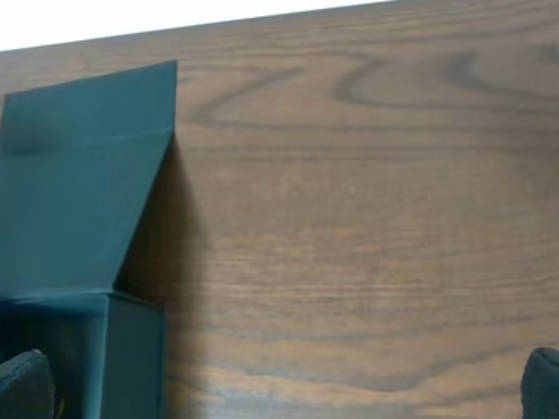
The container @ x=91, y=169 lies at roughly 17.0 in from the camera.
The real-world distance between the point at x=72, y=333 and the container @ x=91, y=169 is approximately 5.6 in.
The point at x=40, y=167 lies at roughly 17.8 in from the camera.
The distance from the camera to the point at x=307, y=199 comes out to 15.6 in.
